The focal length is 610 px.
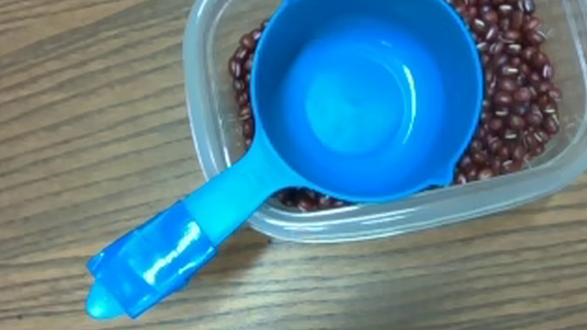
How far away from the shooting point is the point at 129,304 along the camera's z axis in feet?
0.707

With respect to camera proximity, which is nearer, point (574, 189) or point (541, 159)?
point (541, 159)

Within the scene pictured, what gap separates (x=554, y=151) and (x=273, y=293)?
0.469ft

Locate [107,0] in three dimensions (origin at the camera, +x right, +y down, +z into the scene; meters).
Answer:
(-0.096, -0.085, 0.321)

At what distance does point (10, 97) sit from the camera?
318mm

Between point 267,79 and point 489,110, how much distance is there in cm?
9.5

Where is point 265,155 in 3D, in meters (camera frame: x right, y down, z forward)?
(-0.010, -0.003, 0.219)

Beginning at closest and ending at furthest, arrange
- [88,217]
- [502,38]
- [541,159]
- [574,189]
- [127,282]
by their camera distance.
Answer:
1. [127,282]
2. [541,159]
3. [502,38]
4. [574,189]
5. [88,217]

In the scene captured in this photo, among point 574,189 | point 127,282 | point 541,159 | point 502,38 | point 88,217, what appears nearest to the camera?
point 127,282

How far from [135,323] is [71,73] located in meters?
0.131

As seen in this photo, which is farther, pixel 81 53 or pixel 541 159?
pixel 81 53

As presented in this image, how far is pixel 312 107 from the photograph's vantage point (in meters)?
0.263

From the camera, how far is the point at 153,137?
0.308m

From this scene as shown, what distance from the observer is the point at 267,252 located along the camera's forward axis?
0.962 ft

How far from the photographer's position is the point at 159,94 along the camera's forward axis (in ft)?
1.019

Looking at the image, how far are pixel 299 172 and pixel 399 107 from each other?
0.216 ft

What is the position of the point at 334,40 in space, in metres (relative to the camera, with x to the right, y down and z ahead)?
(0.018, -0.053, 0.260)

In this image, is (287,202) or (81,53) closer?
(287,202)

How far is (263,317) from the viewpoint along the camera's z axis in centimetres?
28.9

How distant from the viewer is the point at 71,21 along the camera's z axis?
0.321m

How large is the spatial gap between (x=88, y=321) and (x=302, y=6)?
0.602 feet

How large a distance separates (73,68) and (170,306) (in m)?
0.132

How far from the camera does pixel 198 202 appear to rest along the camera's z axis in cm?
21.8
